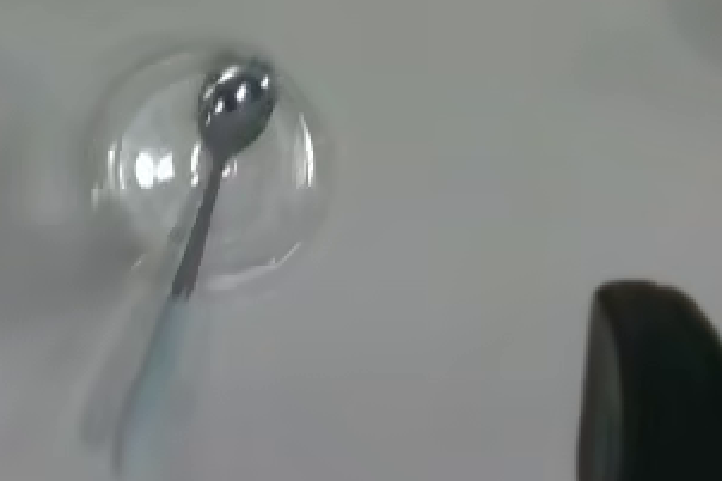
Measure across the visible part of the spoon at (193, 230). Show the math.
Real span ≈ 15.2 cm
Edges: (115, 466), (251, 60)
Apparent span = sqrt((251 - 115)^2 + (466 - 60)^2) = 428 px
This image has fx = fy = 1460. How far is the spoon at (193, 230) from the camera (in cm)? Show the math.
Distance = focal length * real span / apparent span = 1460 * 15.2 / 428 = 51.9 cm
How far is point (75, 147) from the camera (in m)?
0.521
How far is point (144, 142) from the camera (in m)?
0.527
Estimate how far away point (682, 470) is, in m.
0.096
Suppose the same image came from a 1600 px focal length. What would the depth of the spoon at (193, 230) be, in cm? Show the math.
Distance = focal length * real span / apparent span = 1600 * 15.2 / 428 = 56.8 cm
